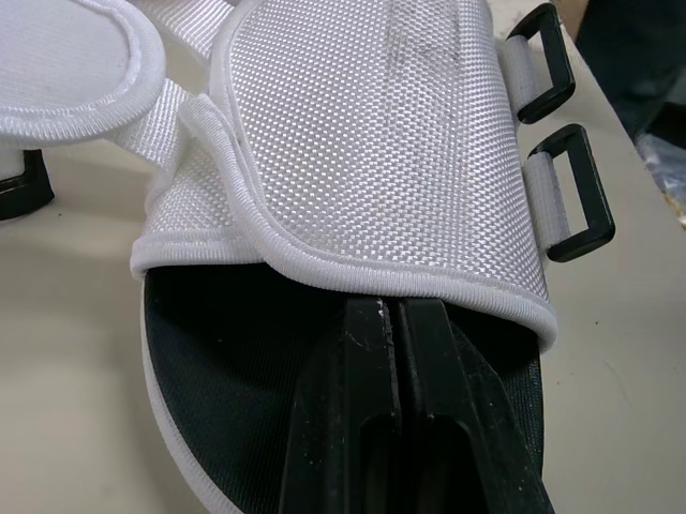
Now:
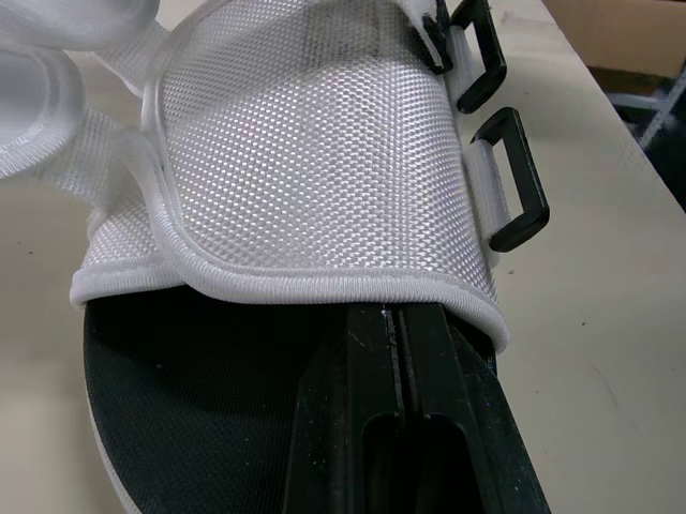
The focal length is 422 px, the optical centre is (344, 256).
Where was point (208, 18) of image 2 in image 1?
out of view
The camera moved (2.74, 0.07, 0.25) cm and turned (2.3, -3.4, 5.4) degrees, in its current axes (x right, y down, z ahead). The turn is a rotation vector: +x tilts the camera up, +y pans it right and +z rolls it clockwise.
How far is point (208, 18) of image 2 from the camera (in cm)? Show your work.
Same point in image 1: out of view, so can't triangulate
Estimated depth ≈ 12.6 cm
